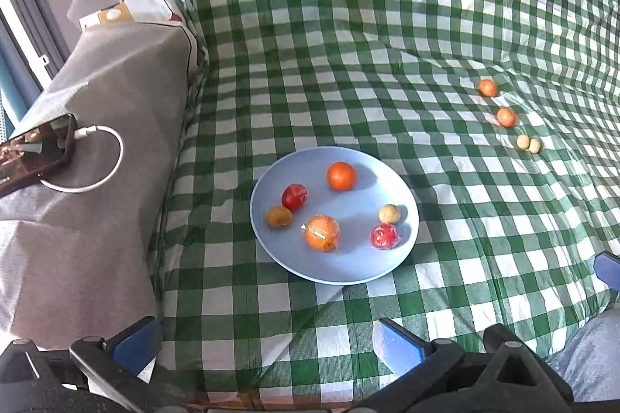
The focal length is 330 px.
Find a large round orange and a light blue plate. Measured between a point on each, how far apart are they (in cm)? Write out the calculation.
Large round orange: at (340, 173), depth ≈ 38.7 cm
Light blue plate: at (357, 262), depth ≈ 34.6 cm
Offset in the image plane ≈ 10.6 cm
Depth offset = 38.7 − 34.6 = 4.1 cm
Total distance = √(offset in the image plane² + depth offset²) = √(10.6² + 4.1²) = 11.4 cm
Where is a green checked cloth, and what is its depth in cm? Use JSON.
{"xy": [366, 51], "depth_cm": 54.3}
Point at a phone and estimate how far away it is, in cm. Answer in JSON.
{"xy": [39, 152], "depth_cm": 24.4}
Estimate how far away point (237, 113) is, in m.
0.50
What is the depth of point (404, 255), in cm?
32.6
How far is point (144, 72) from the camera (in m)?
0.36
